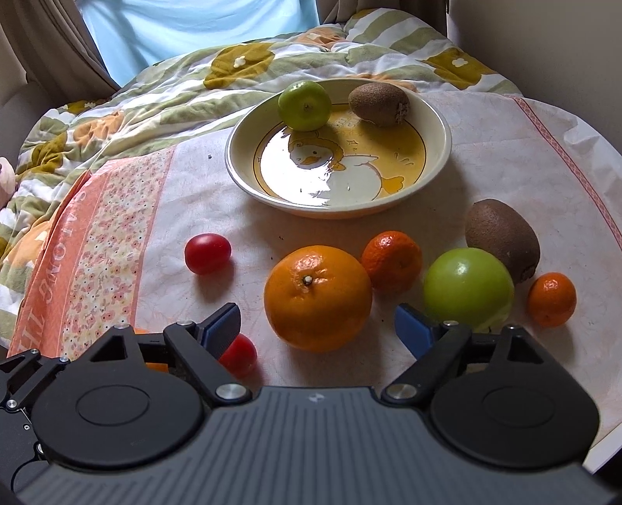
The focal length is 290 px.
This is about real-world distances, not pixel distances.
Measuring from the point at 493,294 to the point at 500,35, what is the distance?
115.2cm

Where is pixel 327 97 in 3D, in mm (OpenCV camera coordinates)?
(12, -138, 260)

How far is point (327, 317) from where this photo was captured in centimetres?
14.3

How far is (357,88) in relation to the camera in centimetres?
26.5

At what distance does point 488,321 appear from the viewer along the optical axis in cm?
13.1

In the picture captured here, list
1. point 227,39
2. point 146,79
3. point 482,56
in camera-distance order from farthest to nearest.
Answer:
point 227,39, point 146,79, point 482,56

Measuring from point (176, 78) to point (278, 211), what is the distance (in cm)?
100.7

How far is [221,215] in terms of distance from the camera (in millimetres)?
247

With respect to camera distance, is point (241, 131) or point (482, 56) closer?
point (241, 131)

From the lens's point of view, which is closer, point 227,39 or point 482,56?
point 482,56

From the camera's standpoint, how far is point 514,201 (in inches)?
8.30

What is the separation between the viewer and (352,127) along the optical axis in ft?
0.92

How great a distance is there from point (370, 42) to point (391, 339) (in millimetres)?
1070

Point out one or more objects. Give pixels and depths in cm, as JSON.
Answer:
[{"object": "green apple", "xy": [304, 104], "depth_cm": 25.5}, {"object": "cream bowl", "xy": [435, 120], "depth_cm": 23.7}, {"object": "flowered quilt", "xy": [155, 100], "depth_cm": 82.0}, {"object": "kiwi", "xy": [379, 103], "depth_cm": 24.4}]

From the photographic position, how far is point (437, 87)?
0.63 meters

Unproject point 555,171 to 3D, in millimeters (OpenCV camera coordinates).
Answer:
(257, -71, 223)

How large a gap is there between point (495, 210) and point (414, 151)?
0.10m

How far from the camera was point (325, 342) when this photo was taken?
0.15 m
